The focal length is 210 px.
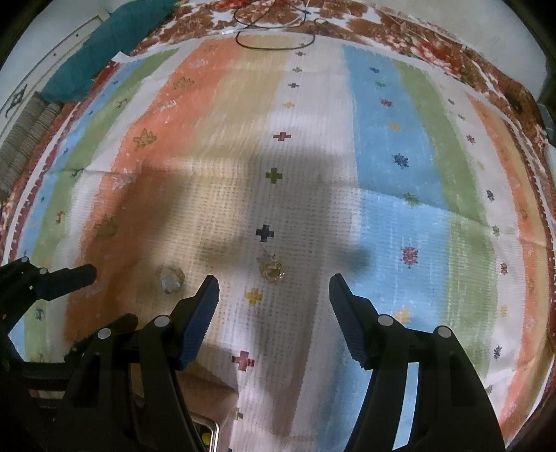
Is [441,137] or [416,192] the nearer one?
[416,192]

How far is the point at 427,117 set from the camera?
247mm

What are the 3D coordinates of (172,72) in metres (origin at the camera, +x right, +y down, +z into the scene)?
(-0.204, -0.301, 0.296)

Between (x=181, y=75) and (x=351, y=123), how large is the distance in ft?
1.021

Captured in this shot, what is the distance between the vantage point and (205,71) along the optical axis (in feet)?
0.940

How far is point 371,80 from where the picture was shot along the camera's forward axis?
10.74 inches

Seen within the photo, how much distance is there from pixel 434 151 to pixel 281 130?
0.687 feet

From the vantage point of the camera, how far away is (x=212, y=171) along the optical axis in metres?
0.212

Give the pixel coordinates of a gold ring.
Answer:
(273, 270)

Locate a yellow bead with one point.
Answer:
[205, 436]

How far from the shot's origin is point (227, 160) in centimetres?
21.5

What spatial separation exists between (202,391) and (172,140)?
278 millimetres

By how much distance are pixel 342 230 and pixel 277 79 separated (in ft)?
0.811

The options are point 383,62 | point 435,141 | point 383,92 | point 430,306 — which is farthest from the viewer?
point 383,62

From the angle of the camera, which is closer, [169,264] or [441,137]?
[169,264]

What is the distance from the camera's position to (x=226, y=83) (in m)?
0.269

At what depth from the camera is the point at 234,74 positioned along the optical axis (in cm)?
27.7

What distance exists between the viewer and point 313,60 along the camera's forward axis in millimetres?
291

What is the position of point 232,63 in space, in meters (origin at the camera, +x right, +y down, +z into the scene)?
(-0.078, -0.289, 0.290)
